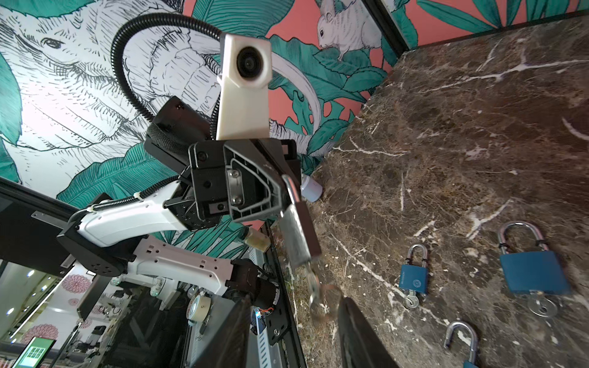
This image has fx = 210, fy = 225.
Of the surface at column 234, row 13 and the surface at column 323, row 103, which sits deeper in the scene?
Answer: The surface at column 323, row 103 is deeper.
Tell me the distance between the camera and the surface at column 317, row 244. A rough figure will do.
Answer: About 10 cm from the camera.
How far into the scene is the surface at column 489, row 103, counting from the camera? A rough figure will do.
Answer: Looks like 36 cm.
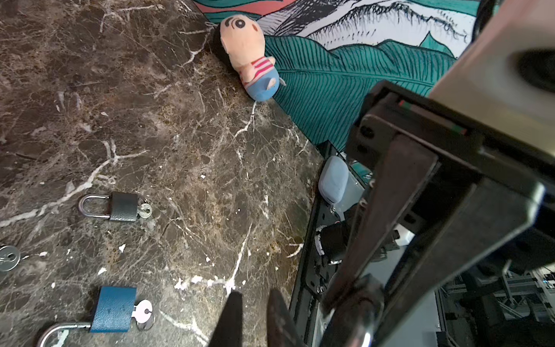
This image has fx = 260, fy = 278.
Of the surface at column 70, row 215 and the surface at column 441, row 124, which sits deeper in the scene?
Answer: The surface at column 70, row 215 is deeper.
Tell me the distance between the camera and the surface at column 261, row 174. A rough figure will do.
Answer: About 50 cm from the camera.
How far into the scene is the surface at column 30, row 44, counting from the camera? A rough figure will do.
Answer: Looks like 28 cm.
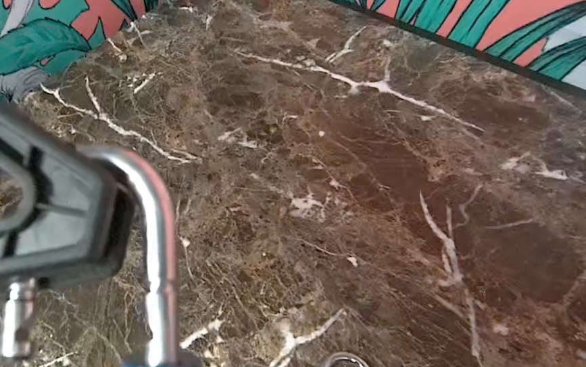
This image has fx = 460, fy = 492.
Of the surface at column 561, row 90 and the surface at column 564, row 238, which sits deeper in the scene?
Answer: The surface at column 561, row 90 is deeper.
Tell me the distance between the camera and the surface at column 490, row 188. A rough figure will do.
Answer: About 44 cm from the camera.
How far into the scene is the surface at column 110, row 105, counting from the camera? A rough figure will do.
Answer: Looks like 53 cm.
